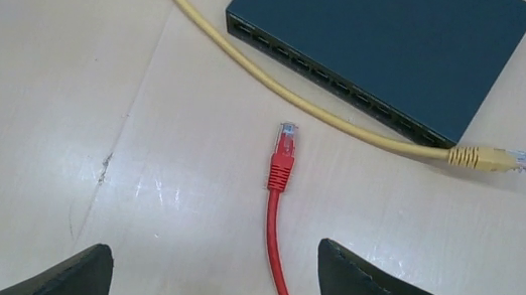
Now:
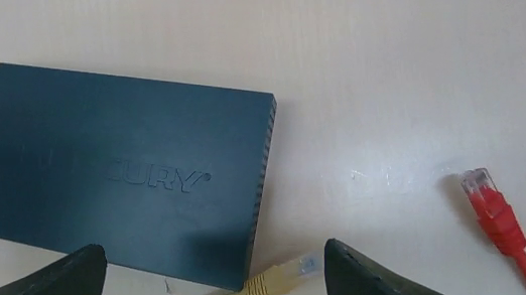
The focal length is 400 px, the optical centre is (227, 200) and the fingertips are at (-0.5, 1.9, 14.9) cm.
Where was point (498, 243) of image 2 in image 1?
out of view
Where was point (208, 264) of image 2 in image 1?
[433, 113]
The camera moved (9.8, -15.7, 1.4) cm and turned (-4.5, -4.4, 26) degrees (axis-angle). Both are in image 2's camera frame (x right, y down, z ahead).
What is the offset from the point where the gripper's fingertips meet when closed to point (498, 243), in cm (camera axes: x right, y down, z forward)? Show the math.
In image 1: out of view, so can't triangulate
Estimated depth ≈ 19.6 cm
Right of the camera ≈ 13.5 cm
Down from the camera ≈ 2.1 cm
From the fingertips = (right, down, depth) - fingertips = (13.5, 2.1, 19.6) - (-0.5, 1.9, 14.9) = (14.0, 0.2, 4.7) cm
Would the fingertips close on that exact spot? no
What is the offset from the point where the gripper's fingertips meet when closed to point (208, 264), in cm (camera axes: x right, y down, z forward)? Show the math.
In image 1: (433, 113)
Lens distortion: small
Corrected for the turn = (433, 113) rotated by (4.5, 4.4, -26) degrees = (408, -19)
Parallax in y = -19 - 264 = -283 px
Pixels from centre = -19 - 200 = -219 px
Depth = (focal length × move down - pixels from centre × move ahead) / parallax = (400 × (-15.7) - (-219) × 1.4) / (-283) = (-6280 - (-306.6)) / (-283) = -5973.4 / (-283) = 21.1 cm
Right of the camera = (x - centre x) × depth / focal length = (208 - 227) × 21.1 / 400 = -1.0 cm
Down from the camera = (y - centre y) × depth / focal length = (264 - 200) × 21.1 / 400 = 3.4 cm
From the fingertips = (right, down, depth) - fingertips = (-1.0, 3.4, 21.1) - (-0.5, 1.9, 14.9) = (-0.5, 1.5, 6.2) cm
Would the fingertips close on that exact spot? no
